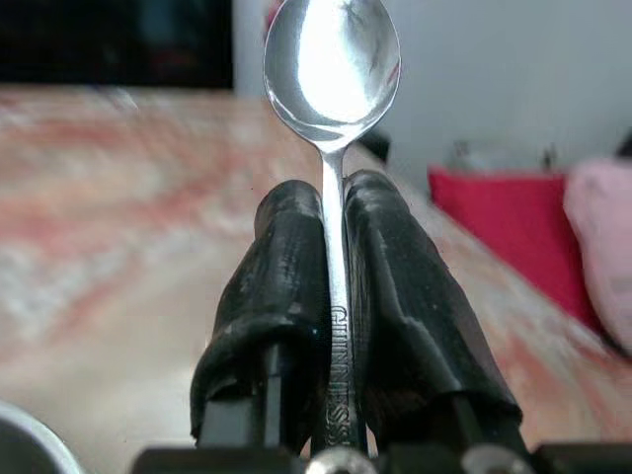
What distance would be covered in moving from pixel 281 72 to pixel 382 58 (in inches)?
1.17

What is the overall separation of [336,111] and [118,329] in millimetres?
190

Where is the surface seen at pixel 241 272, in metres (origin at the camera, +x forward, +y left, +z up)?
(0.072, 0.013, -0.007)

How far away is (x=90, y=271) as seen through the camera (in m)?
0.275

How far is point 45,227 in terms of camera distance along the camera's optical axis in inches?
12.50

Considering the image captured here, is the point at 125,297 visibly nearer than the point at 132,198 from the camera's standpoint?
Yes

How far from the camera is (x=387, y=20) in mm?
115

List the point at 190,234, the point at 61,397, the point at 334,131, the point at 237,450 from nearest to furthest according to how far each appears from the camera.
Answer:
the point at 237,450 → the point at 334,131 → the point at 61,397 → the point at 190,234

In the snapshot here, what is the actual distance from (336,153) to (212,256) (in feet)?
0.714

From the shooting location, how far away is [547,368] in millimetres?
244

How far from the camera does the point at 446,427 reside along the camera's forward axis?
0.065 meters

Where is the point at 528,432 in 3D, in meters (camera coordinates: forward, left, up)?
(0.205, -0.113, -0.105)

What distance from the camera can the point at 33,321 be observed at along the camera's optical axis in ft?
0.753

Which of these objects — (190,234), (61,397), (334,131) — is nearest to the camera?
(334,131)

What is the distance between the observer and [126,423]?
0.178 metres

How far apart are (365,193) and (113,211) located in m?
0.329

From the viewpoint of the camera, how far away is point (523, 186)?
84.5 cm

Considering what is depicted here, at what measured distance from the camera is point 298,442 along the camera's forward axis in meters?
0.067

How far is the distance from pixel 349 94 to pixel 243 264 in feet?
0.219

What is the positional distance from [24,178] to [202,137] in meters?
0.237

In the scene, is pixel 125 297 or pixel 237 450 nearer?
pixel 237 450

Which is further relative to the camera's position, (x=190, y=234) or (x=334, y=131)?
(x=190, y=234)

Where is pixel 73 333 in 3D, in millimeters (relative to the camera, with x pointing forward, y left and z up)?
(224, 136, -58)
